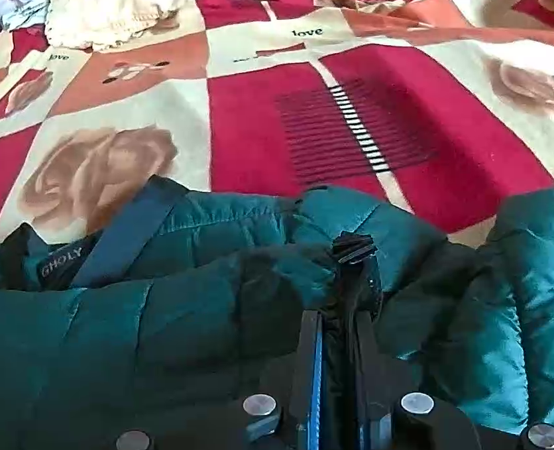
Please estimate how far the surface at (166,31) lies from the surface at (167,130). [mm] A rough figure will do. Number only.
507
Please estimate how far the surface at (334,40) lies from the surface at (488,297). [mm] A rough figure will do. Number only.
615
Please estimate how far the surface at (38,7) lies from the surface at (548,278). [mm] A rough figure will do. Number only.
1130
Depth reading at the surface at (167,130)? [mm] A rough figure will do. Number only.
411
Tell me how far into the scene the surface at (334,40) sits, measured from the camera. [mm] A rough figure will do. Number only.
657
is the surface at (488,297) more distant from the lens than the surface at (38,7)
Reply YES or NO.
NO
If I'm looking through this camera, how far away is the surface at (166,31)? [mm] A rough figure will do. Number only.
788
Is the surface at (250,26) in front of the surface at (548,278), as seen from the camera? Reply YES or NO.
NO
